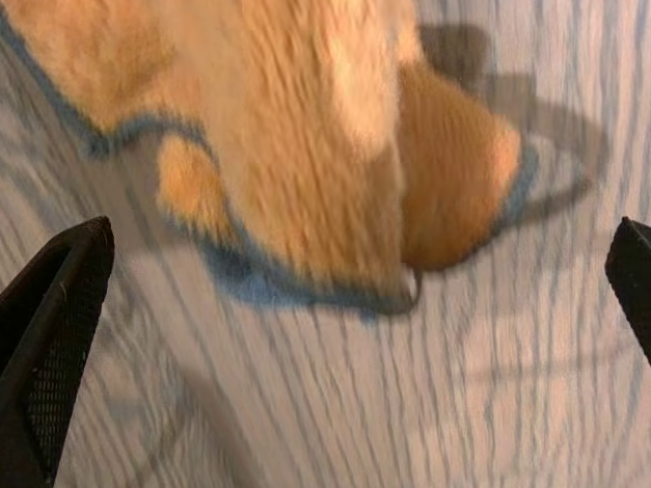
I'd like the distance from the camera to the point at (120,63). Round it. Maybe 14 centimetres.
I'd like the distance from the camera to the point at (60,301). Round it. Maybe 9 centimetres.
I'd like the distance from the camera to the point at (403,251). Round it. Maybe 12 centimetres.
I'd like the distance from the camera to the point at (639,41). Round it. Maybe 16 centimetres.
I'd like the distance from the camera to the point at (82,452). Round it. Maybe 24 centimetres.
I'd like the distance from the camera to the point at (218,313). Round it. Maybe 20 centimetres.
